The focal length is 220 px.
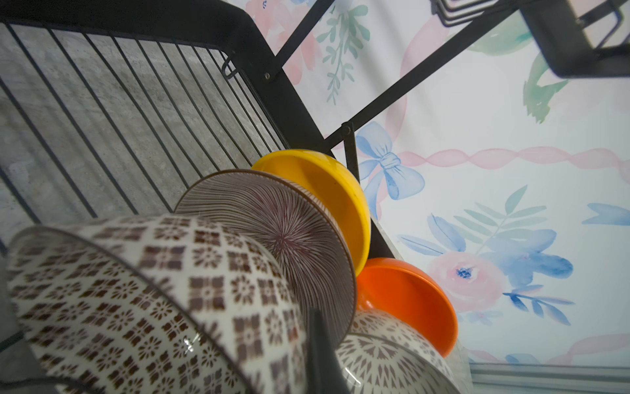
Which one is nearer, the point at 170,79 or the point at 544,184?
the point at 170,79

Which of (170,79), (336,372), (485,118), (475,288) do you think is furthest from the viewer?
(475,288)

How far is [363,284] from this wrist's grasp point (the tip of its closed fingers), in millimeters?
148

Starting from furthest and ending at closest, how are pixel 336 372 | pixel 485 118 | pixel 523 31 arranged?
pixel 485 118 → pixel 523 31 → pixel 336 372

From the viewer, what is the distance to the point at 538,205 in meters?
0.32

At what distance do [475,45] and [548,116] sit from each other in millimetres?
125

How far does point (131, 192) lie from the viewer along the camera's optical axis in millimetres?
157

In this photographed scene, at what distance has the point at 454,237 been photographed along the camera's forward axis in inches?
15.54

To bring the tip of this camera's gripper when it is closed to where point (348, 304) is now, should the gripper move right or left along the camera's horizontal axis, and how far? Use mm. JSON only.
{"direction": "right", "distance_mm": 25}

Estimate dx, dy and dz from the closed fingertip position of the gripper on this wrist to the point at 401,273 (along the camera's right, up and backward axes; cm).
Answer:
(9.5, -1.5, -10.7)

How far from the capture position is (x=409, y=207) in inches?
15.85

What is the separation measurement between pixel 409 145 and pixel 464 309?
35.1 cm

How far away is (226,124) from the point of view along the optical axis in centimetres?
24.1

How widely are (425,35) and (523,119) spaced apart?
0.540ft

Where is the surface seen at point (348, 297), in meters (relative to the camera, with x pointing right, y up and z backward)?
(0.023, -0.043, -0.101)

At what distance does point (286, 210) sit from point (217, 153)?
14.6cm

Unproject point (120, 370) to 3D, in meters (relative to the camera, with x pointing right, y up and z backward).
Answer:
(-0.090, -0.082, -0.111)

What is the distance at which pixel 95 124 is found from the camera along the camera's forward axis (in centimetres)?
15.8

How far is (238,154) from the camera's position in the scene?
0.24m

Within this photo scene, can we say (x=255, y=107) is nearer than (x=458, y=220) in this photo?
Yes

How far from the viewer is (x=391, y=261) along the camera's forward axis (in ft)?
0.69

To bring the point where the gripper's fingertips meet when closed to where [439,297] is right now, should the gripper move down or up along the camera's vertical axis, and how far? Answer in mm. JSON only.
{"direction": "down", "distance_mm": 33}

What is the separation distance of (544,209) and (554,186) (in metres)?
0.04

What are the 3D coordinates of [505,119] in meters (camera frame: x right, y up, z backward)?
(0.279, 0.098, -0.295)

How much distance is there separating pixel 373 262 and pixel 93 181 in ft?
0.75

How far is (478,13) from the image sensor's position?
14.5 cm
